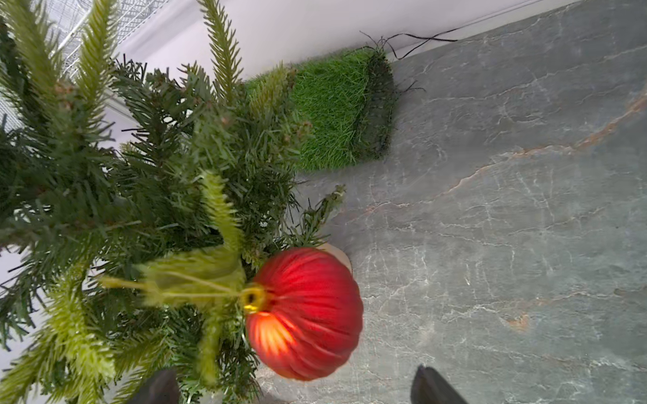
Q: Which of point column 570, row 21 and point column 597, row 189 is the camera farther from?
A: Point column 570, row 21.
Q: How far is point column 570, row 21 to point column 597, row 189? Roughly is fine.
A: 7 inches.
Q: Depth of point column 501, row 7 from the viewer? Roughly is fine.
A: 15 inches.
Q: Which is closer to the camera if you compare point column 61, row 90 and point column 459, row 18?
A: Point column 61, row 90.
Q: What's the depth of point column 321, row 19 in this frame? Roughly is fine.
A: 18 inches.
